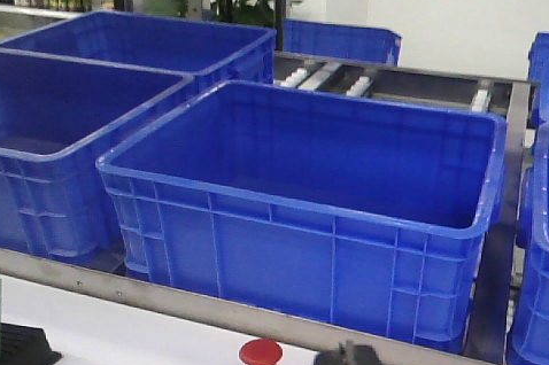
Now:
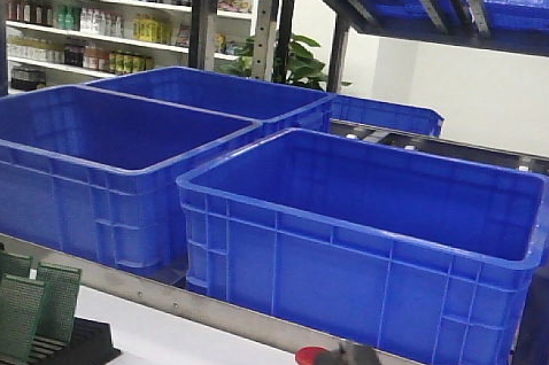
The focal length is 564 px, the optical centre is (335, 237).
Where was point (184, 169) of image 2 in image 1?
[108, 144]
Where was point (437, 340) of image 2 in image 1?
[390, 312]
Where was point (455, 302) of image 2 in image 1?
[405, 273]
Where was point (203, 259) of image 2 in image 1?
[140, 245]
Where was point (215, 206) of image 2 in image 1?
[142, 189]
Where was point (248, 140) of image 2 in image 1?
[179, 100]
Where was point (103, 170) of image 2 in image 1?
[15, 158]
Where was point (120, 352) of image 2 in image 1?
[59, 356]
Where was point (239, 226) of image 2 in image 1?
[171, 209]
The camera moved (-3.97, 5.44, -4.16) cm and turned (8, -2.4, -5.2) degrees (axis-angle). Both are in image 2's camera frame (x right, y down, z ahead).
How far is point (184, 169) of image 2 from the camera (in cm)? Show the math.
In image 1: (108, 144)
Lens distortion: small
Without the rotation = (108, 144) rotated by (-8, 2.4, 5.2) degrees = (144, 206)
Shift in x = 144 − 184 = -40 px
Pixels from centre = 144 − 335 = -191 px
Depth = (focal length × move right − pixels from centre × move ahead) / shift = (564 × (-3.97) − (-191) × (-4.16)) / (-40) = (-2239.08 − 794.56) / (-40) = -3033.64 / (-40) = 75.8 cm
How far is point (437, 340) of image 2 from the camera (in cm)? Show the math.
In image 1: (390, 312)
Lens distortion: small
Without the rotation = (390, 312) rotated by (-8, 2.4, 5.2) degrees = (405, 401)
Shift in y = 401 − 340 = 61 px
Pixels from centre = 401 − 237 = 164 px
Depth = (focal length × move down − pixels from centre × move ahead) / shift = (564 × 5.44 − 164 × (-4.16)) / 61 = (3068.16 − (-682.24)) / 61 = 3750.4 / 61 = 61.5 cm
